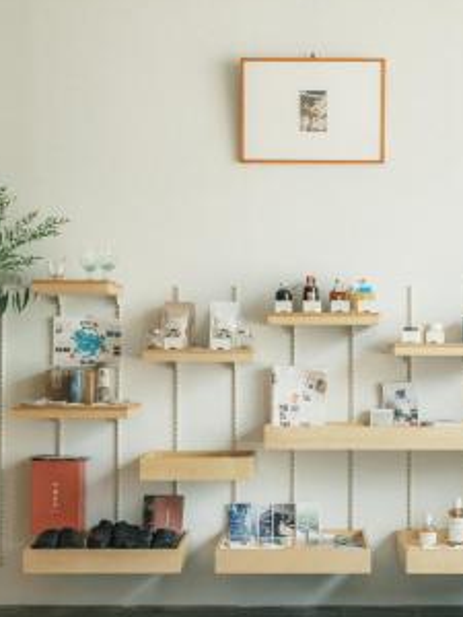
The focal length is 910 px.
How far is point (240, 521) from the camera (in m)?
4.49
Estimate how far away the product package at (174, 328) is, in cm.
451.6
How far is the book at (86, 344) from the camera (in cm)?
465.6
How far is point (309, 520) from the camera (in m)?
4.59
